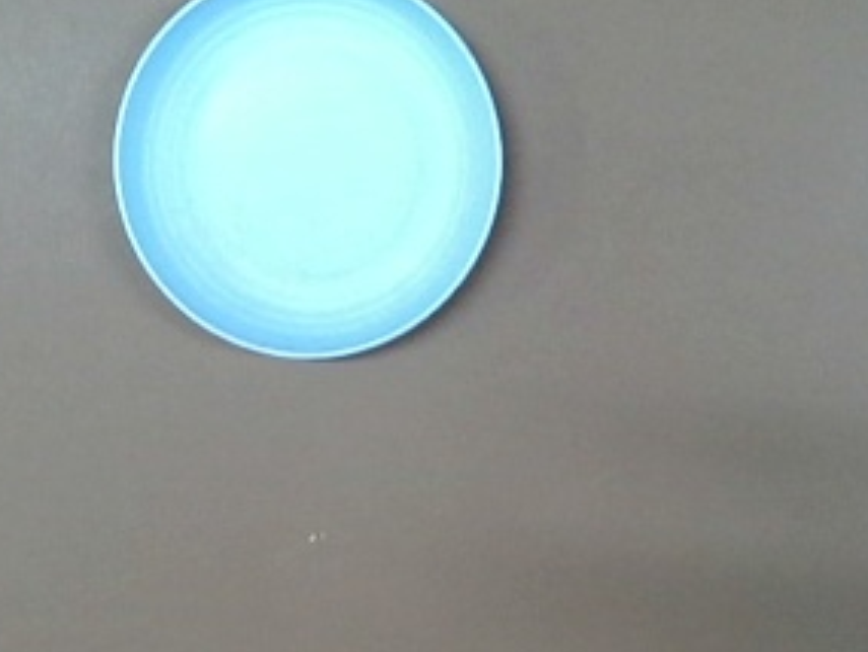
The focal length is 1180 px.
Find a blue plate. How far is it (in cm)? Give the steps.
Position in the image: (309, 132)
Edge pixels: (117, 161), (501, 161)
Apparent span = 501 − 117 = 384 px
Actual span ≈ 19.7 cm
Depth = focal length × actual span / apparent span = 1180 × 19.7 / 384 = 60.5 cm
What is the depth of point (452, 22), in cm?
61.2
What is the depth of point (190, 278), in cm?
61.9
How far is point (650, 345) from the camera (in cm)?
63.0
